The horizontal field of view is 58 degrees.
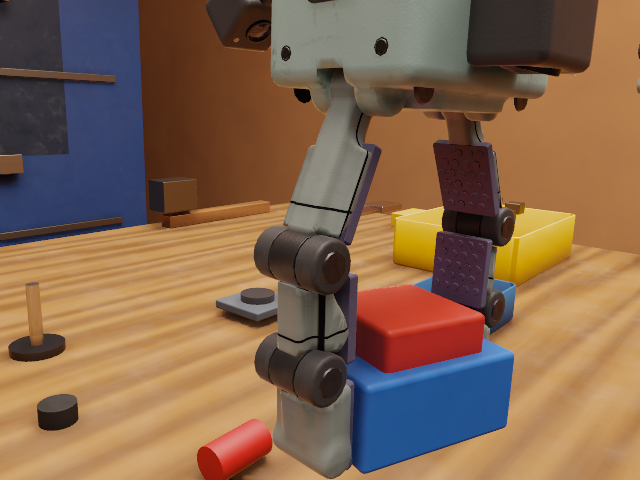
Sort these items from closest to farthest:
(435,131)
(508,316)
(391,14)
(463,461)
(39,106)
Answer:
(391,14) → (463,461) → (508,316) → (39,106) → (435,131)

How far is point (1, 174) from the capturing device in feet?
4.881

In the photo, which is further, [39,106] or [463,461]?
[39,106]

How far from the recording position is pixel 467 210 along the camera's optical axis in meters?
0.215

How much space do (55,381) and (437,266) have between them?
40.6 centimetres

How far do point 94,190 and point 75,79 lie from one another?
0.325 metres

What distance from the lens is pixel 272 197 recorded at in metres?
2.806

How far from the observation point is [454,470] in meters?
0.390

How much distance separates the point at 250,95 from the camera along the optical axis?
279.4cm

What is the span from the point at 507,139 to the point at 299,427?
202.4 cm

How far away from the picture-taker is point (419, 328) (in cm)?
17.2

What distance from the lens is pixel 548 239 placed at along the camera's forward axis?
34.58 inches

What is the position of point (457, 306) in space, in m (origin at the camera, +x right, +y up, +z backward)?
(0.046, -0.022, -0.192)

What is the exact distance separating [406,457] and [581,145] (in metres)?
1.932

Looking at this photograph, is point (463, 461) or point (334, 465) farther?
point (463, 461)

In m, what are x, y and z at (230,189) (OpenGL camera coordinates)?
(-0.467, 0.263, -2.990)

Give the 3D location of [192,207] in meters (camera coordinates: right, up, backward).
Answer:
(-0.256, 0.065, -1.149)

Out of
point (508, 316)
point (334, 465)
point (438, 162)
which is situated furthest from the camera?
point (508, 316)

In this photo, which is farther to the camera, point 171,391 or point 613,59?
point 613,59

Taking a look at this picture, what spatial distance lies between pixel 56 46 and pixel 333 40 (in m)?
1.680

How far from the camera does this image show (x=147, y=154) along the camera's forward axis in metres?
3.406

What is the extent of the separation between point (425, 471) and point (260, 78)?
254.8cm

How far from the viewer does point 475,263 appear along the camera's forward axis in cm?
21.1
